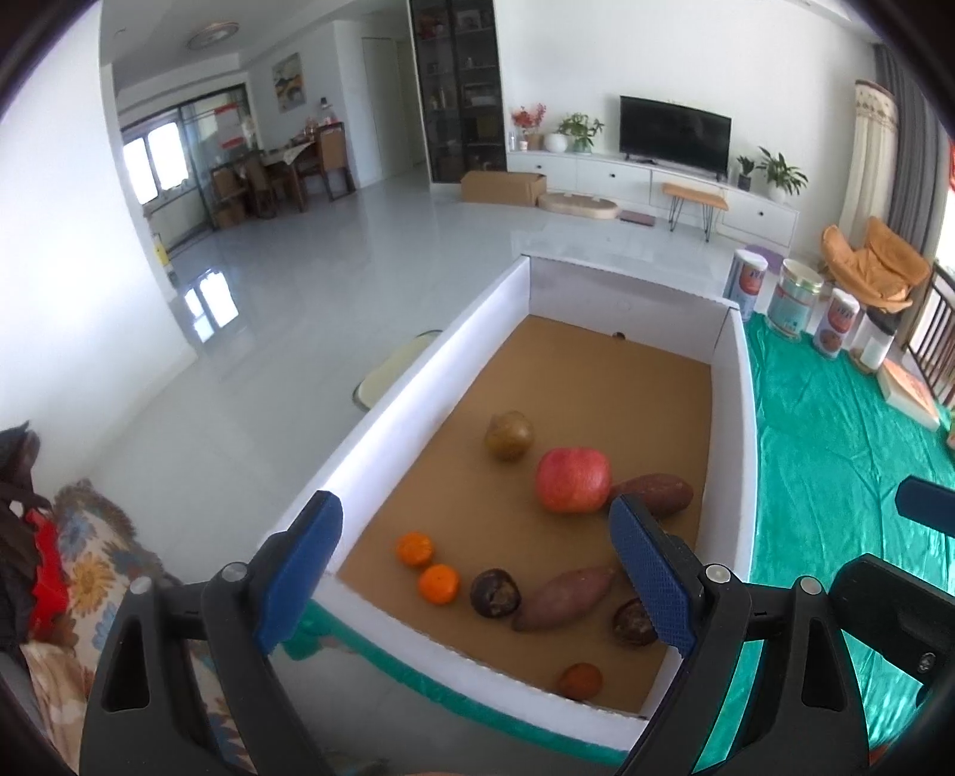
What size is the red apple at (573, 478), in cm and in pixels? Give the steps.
Real size: about 5.1 cm
Edges: (573, 448), (573, 513)
Size in pixels = 513 - 448 = 65 px
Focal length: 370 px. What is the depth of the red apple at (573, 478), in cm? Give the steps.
Distance from the camera = focal length * real size / size in pixels = 370 * 5.1 / 65 = 29.0 cm
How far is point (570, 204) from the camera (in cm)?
232.5
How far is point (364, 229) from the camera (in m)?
2.48
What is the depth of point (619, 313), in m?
0.46
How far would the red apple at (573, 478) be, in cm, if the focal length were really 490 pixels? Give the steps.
Distance from the camera = focal length * real size / size in pixels = 490 * 5.1 / 65 = 38.4 cm
